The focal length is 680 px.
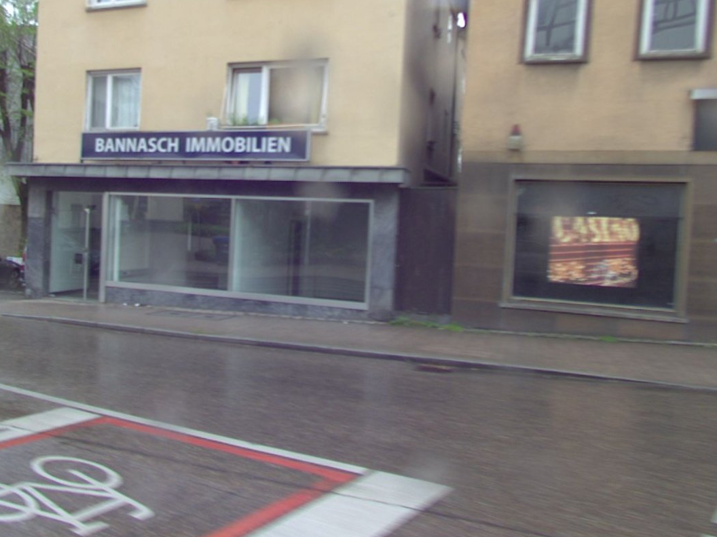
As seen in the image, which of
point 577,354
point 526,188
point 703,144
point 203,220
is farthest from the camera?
point 203,220

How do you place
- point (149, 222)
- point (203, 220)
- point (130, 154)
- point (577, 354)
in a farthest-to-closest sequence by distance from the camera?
point (203, 220) > point (149, 222) > point (130, 154) > point (577, 354)

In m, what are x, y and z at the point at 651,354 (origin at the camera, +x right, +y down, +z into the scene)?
(3.91, 1.14, 10.25)

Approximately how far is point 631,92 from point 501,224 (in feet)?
9.33

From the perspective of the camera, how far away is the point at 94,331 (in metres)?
11.0

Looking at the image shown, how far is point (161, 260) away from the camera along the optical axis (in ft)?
63.2

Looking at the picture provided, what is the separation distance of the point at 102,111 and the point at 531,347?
33.6ft

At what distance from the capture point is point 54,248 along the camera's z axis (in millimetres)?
15008

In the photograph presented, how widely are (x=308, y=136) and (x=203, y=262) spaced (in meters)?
11.1

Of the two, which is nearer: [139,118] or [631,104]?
[631,104]

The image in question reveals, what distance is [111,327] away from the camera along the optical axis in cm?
1112

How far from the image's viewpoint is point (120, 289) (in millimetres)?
14225

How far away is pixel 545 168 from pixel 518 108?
1107 millimetres

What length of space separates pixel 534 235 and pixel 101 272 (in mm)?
8964

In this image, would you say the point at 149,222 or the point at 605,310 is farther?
the point at 149,222

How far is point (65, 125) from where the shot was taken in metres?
14.5

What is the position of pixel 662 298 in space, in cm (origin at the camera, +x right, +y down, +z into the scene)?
(477, 45, 1206)

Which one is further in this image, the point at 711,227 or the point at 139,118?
the point at 139,118

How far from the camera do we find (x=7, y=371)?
2422cm

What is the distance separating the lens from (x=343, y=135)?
13.1 meters

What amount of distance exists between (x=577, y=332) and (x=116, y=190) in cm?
945

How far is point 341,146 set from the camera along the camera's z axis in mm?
13111

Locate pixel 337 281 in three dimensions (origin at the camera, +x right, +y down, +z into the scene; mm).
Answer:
(-612, 319, 18369)
